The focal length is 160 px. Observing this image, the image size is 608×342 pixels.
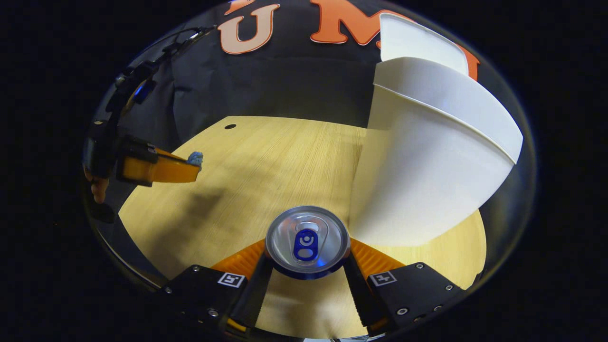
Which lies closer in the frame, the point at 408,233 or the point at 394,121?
the point at 394,121

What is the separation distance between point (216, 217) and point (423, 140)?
0.339 m

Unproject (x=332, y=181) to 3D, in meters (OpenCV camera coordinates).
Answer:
(0.062, 0.014, 0.342)

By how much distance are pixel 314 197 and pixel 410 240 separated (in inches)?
8.52

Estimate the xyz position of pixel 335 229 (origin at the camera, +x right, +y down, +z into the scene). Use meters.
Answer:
(0.024, 0.048, 0.112)

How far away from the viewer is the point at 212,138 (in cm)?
49.6

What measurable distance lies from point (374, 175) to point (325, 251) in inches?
4.48

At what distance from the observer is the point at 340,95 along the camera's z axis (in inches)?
18.52

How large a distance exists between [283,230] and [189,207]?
289 millimetres

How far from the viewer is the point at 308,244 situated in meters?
0.104

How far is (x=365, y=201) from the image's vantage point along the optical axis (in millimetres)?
185

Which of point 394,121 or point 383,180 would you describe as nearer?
point 394,121

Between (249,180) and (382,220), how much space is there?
11.34 inches

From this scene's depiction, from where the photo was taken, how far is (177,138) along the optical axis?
52.1 cm

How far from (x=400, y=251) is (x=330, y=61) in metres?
0.615

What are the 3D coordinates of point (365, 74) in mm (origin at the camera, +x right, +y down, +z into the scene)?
(199, -378, 364)

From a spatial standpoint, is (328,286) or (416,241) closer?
(328,286)

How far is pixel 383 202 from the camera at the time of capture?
15.7 centimetres

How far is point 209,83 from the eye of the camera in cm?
48.3

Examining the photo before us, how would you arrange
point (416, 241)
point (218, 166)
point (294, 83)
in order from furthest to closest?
point (294, 83) → point (218, 166) → point (416, 241)

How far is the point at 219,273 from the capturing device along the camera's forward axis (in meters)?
0.064

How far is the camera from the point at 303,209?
122 mm

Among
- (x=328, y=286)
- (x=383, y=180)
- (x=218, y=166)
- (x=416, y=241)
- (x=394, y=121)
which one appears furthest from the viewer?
(x=218, y=166)
